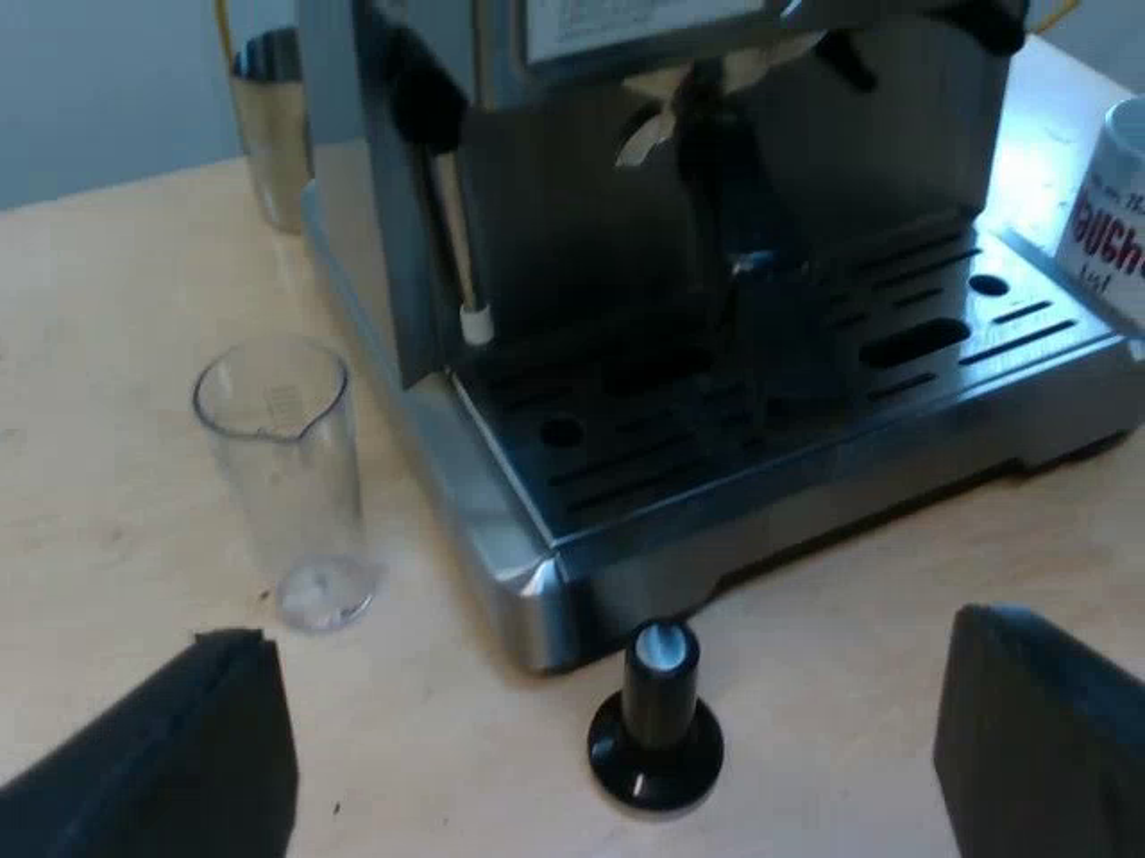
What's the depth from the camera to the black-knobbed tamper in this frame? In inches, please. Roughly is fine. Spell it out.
Fourteen inches

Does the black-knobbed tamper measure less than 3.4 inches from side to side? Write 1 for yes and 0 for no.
1

